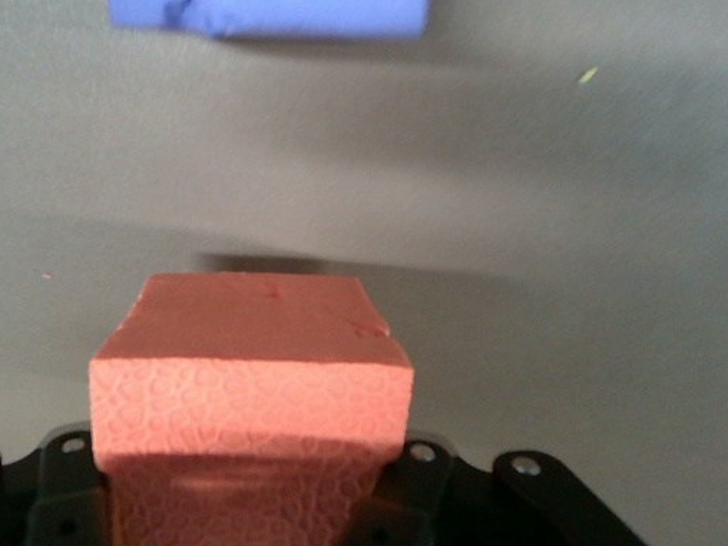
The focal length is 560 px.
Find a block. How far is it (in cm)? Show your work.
Location: (251, 391)
Endpoints: (92, 409), (407, 409)
Apparent span = 407 - 92 = 315 px
Real span ~ 6.0 cm
Depth = focal length * real span / apparent span = 560 * 6.0 / 315 = 10.7 cm
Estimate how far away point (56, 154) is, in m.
0.181
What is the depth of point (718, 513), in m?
0.184
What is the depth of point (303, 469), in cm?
10.8
